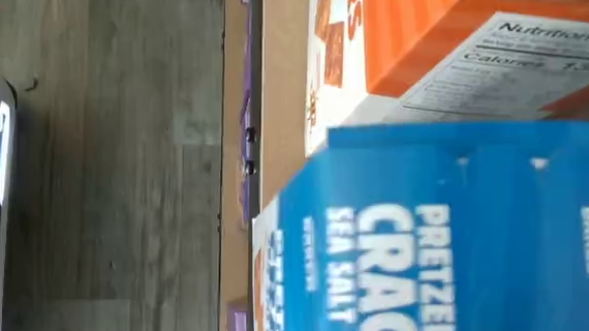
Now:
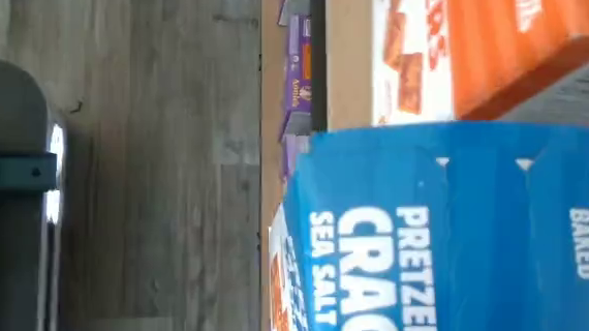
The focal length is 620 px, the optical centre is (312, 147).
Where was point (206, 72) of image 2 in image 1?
[167, 50]
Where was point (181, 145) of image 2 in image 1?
[141, 124]
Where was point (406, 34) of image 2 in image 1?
[332, 3]
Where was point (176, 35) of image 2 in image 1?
[137, 11]
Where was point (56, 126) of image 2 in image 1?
[2, 103]
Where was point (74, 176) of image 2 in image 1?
[28, 156]
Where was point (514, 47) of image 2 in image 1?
[413, 9]
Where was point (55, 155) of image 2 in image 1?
out of view
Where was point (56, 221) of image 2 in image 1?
[2, 200]
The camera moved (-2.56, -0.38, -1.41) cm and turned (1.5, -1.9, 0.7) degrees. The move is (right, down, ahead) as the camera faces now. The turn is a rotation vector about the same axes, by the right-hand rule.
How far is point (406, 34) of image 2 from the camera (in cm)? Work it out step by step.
Same point in image 1: (332, 3)
Lens distortion: small
Corrected for the turn = (332, 3) rotated by (-1.5, 1.9, -0.7) degrees = (351, 19)
Parallax in x = 351 - 406 = -55 px
Pixels from centre = 351 - 312 = 39 px
Depth = (focal length * move right - pixels from centre * move ahead) / parallax = (620 * (-2.56) - 39 * (-1.41)) / (-55) = (-1587.2 - (-54.99)) / (-55) = -1532.21 / (-55) = 27.9 cm
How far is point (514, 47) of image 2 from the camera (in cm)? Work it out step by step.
Same point in image 1: (413, 9)
Lens distortion: small
Corrected for the turn = (413, 9) rotated by (-1.5, 1.9, -0.7) degrees = (432, 24)
Parallax in x = 432 - 514 = -82 px
Pixels from centre = 432 - 312 = 120 px
Depth = (focal length * move right - pixels from centre * move ahead) / parallax = (620 * (-2.56) - 120 * (-1.41)) / (-82) = (-1587.2 - (-169.2)) / (-82) = -1418 / (-82) = 17.3 cm
